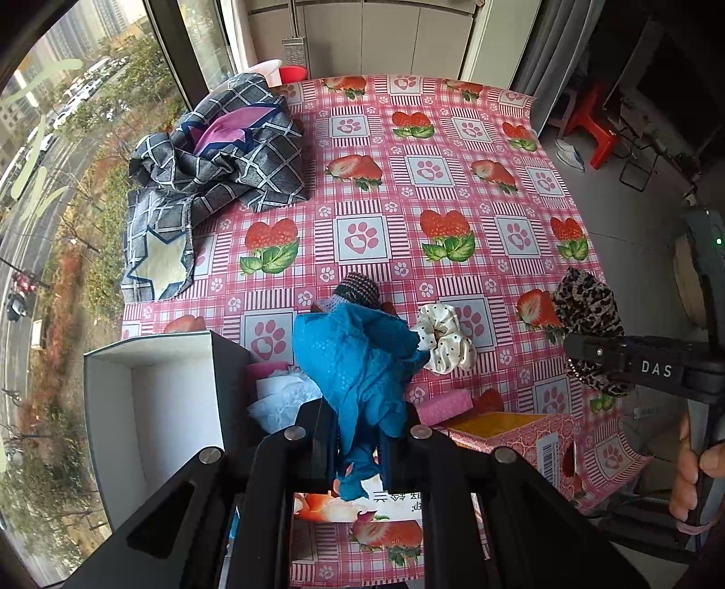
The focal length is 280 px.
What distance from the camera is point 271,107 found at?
1.138ft

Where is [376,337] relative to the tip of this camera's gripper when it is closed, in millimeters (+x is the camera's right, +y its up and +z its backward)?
(8, 25, 34)

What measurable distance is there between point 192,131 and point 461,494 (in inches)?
21.24

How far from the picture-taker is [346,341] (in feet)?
0.268

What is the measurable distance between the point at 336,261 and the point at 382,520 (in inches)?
11.75

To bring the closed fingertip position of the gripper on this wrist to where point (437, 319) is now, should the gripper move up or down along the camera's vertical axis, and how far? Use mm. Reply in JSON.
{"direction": "up", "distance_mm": 24}

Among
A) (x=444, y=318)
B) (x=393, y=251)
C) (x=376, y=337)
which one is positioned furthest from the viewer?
(x=393, y=251)

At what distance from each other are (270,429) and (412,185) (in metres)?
0.374

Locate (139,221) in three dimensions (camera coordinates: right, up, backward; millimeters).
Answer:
(-351, 143, -336)

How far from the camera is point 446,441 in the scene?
0.073 meters

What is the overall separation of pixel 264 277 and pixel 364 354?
0.293 meters

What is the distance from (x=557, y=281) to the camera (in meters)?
0.345

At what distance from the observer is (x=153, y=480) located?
0.251m

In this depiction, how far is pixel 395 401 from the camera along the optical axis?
2.96 inches

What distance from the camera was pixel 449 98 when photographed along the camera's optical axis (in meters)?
0.431

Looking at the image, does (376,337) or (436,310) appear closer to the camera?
(376,337)

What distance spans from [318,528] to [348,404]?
0.294 m

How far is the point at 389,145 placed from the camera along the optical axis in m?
0.414

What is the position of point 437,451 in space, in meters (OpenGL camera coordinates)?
(0.023, -0.040, -0.069)

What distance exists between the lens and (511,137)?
1.420 ft

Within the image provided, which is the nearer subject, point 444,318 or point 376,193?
point 444,318

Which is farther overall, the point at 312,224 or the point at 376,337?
the point at 312,224

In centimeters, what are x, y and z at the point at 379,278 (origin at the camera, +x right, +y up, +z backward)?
(3.0, 3.8, -34.3)

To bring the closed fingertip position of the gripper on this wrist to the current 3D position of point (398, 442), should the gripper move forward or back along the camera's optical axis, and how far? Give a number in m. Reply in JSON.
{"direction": "back", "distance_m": 0.055}

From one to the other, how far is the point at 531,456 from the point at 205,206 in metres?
0.461

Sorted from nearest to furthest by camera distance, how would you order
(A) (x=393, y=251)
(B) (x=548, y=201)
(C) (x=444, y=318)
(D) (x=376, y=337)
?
(D) (x=376, y=337)
(C) (x=444, y=318)
(A) (x=393, y=251)
(B) (x=548, y=201)

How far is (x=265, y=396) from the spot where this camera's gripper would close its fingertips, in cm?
15.0
